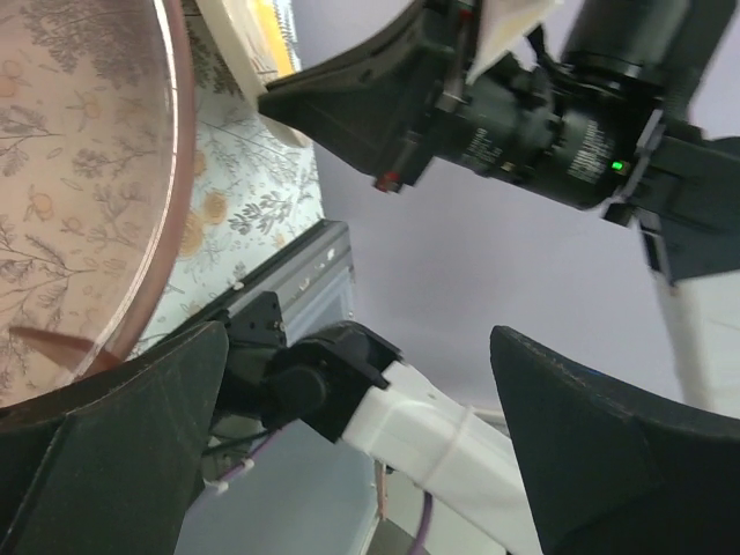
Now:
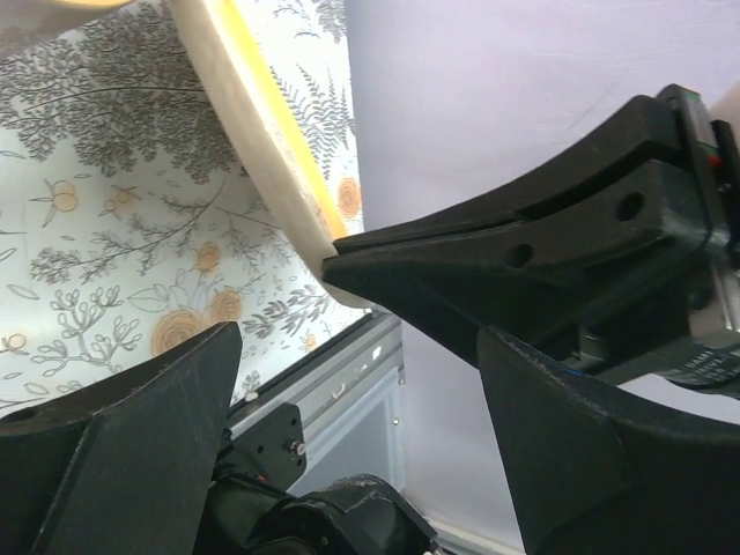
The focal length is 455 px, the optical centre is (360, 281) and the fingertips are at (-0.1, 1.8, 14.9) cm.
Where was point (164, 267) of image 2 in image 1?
[167, 169]
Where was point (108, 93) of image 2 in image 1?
[110, 16]
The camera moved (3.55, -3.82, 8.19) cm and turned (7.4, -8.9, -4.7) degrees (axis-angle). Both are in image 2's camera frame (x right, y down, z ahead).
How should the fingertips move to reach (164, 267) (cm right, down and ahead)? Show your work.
In image 1: (167, 169)
Lens distortion: small
With the camera's turn undone = (167, 169) rotated by (-7.4, 8.9, 4.7) degrees = (256, 222)
Parallax in x = 256 - 164 = 92 px
Pixels from centre = 256 - 360 = -104 px
Depth = (focal length * move right - pixels from centre * move ahead) / parallax = (455 * 3.55 - (-104) * 8.19) / 92 = (1615.25 - (-851.76)) / 92 = 2467.01 / 92 = 26.8 cm
Right of the camera = (x - centre x) * depth / focal length = (164 - 360) * 26.8 / 455 = -11.5 cm
Down from the camera = (y - centre y) * depth / focal length = (267 - 281) * 26.8 / 455 = -0.8 cm
From the fingertips = (right, down, depth) - fingertips = (-11.5, -0.8, 26.8) - (-0.1, 1.8, 14.9) = (-11.4, -2.6, 11.9) cm
Between the fingers? no
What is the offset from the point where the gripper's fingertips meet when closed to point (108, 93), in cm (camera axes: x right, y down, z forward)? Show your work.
In image 1: (110, 16)
Lens distortion: small
With the camera's turn undone = (110, 16) rotated by (-7.4, 8.9, 4.7) degrees = (224, 89)
Parallax in x = 224 - 108 = 116 px
Pixels from centre = 224 - 360 = -136 px
Depth = (focal length * move right - pixels from centre * move ahead) / parallax = (455 * 3.55 - (-136) * 8.19) / 116 = (1615.25 - (-1113.84)) / 116 = 2729.09 / 116 = 23.5 cm
Right of the camera ≈ -13.3 cm
Down from the camera ≈ -9.9 cm
From the fingertips = (right, down, depth) - fingertips = (-13.3, -9.9, 23.5) - (-0.1, 1.8, 14.9) = (-13.2, -11.7, 8.6) cm
Between the fingers? no
